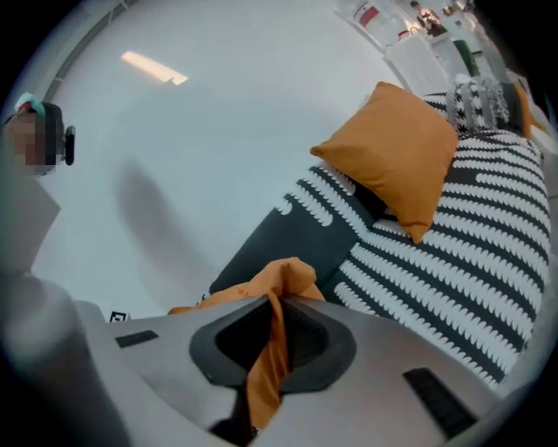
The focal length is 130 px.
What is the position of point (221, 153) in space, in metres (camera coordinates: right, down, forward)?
(-0.189, -0.241, 0.377)

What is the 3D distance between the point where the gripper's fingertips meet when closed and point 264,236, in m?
0.329

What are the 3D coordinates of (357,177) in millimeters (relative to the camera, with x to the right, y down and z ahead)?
(201, -126, 296)

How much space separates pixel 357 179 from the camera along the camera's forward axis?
0.301 m

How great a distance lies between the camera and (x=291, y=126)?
0.395 meters

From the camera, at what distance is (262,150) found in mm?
402

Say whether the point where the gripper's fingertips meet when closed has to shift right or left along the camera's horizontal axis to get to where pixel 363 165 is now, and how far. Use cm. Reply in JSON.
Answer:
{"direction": "right", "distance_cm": 20.5}

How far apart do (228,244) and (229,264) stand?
0.080 metres

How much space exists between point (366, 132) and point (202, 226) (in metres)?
0.568

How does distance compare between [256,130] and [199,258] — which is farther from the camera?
[199,258]

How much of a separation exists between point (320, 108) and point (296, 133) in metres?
0.156

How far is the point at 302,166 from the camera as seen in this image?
0.440m

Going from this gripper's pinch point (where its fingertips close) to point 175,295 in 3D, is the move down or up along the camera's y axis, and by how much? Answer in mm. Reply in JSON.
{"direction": "down", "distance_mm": 259}

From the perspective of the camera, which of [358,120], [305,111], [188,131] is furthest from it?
[305,111]

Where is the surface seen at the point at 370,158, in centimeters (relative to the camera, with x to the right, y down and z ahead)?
(20.9, -15.8, 24.8)

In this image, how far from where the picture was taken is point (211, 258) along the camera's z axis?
46.4cm

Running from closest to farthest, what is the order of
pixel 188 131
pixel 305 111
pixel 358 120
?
pixel 358 120
pixel 188 131
pixel 305 111

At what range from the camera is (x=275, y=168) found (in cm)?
42.5

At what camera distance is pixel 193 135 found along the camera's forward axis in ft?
1.114

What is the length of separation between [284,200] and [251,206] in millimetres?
115

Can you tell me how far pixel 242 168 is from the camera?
0.406 metres

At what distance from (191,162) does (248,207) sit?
0.816 ft

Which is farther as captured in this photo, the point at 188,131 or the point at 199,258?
the point at 199,258

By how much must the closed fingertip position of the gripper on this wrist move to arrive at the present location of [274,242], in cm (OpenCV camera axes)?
(-0.9, -0.4, 31.7)

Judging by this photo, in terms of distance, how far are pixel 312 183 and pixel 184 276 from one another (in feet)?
1.989

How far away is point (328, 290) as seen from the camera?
407mm
